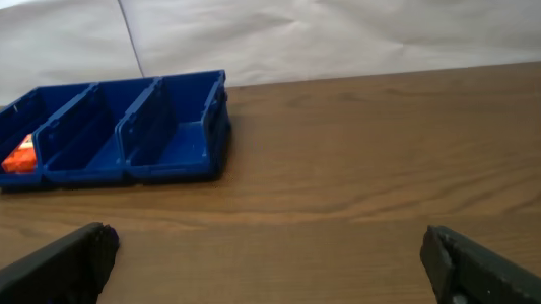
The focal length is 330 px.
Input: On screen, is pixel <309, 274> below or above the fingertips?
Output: below
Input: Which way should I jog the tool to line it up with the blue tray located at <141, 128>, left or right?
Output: left
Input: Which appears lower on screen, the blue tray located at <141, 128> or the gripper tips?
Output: the gripper tips
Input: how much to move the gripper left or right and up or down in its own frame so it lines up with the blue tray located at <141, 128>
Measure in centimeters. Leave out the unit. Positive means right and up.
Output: -16, -12
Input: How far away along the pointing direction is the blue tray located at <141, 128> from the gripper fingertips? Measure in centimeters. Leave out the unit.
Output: 28
